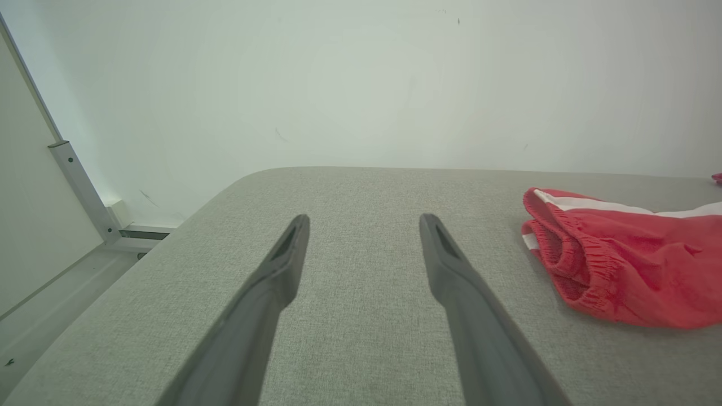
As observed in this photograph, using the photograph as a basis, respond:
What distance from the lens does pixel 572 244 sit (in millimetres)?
232

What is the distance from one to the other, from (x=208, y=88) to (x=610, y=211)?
0.780 metres

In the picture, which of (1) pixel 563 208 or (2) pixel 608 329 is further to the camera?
(1) pixel 563 208

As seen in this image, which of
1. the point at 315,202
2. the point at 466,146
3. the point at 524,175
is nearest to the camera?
the point at 315,202

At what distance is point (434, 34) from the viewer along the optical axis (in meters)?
0.544

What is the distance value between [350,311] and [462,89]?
21.57 inches

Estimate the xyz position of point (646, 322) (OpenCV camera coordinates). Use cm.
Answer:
(22.6, 8.6, 20.4)

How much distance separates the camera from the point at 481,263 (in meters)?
0.271

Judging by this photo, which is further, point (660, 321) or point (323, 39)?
point (323, 39)

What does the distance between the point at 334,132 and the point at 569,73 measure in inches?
20.39

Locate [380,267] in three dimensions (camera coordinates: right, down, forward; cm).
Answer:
(1.9, 5.4, 27.5)

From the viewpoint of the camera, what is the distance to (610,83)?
544mm

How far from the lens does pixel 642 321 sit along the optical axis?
204 mm

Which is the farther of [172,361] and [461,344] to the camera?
[172,361]

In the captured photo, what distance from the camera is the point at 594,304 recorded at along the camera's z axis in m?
0.205

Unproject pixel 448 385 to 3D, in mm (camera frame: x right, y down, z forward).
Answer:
(61, 121, 190)

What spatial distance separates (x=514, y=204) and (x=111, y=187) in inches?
42.31

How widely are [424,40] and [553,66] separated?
0.270 m

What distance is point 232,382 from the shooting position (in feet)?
0.174

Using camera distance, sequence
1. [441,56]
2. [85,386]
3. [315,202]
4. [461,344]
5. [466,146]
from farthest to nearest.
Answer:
[466,146] > [441,56] > [315,202] > [85,386] > [461,344]

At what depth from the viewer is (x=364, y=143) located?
668 mm

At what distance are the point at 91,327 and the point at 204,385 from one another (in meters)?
0.310

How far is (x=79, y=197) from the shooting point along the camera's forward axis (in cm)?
70.5
